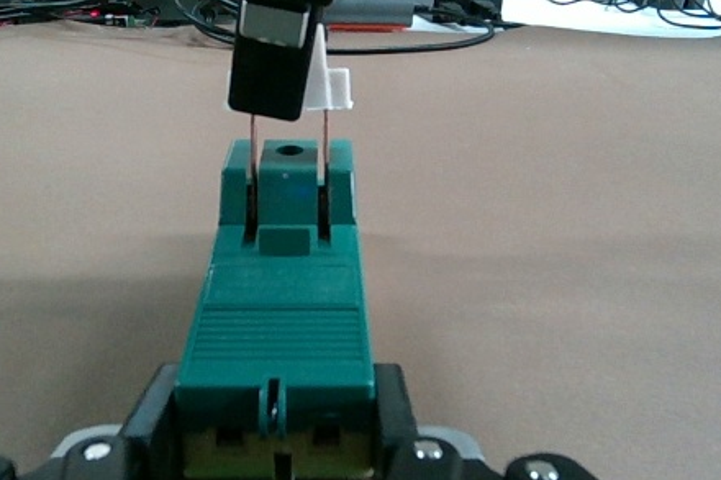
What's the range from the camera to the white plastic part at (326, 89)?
192 mm
